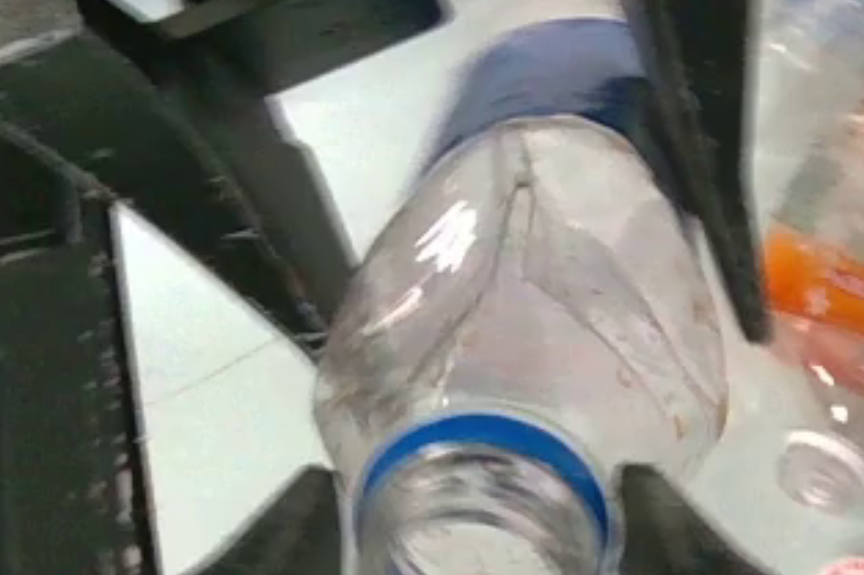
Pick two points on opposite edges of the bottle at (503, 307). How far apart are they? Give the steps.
True size ≈ 5.7 cm
Edges: (378, 239), (720, 427)
Size in pixels = √((720 - 378)² + (427 - 239)²) = 390 px
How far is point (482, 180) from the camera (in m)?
0.17
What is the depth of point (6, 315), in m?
0.44
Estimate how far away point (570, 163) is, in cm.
17.3
